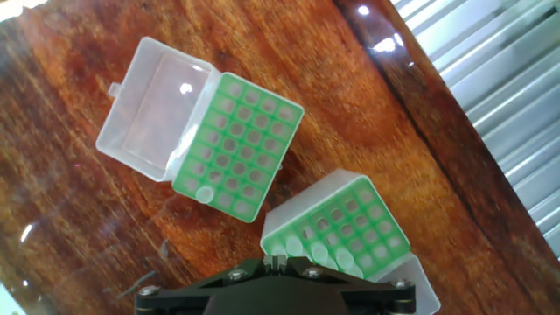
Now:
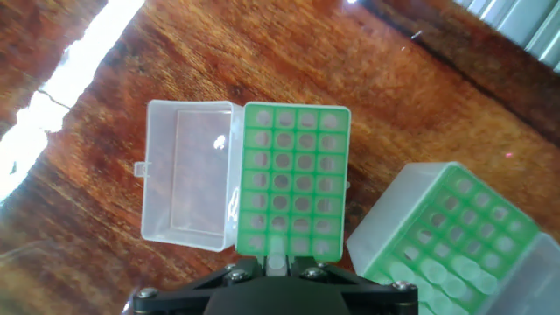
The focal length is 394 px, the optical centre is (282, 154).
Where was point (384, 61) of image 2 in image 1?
[351, 79]
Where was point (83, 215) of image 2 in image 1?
[47, 111]
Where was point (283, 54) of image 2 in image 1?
[271, 41]
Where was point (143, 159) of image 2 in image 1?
[119, 82]
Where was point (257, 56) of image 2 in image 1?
[249, 34]
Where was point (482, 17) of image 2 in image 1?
[441, 74]
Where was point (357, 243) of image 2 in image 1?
[273, 216]
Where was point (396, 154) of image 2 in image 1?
[333, 158]
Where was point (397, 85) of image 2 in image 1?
[354, 103]
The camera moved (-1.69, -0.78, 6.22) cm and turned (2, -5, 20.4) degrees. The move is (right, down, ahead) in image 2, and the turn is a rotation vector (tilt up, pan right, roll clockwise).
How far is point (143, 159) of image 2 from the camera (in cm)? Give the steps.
Same point in image 1: (119, 82)
Lens distortion: small
Corrected for the turn = (119, 82) rotated by (-2, 5, -20.4) degrees = (146, 151)
Shift in y = 151 - 159 = -8 px, too small to triangulate
Depth ≈ 45.3 cm
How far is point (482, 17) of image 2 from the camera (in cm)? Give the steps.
Same point in image 1: (441, 74)
Lens distortion: small
Corrected for the turn = (441, 74) rotated by (-2, 5, -20.4) degrees = (443, 28)
Shift in x = 443 - 482 = -39 px
Pixels from centre = 443 - 282 = 161 px
Depth = (focal length × move right - pixels from centre × move ahead) / shift = (394 × (-1.69) - 161 × 6.22) / (-39) = (-665.86 - 1001.42) / (-39) = -1667.28 / (-39) = 42.8 cm
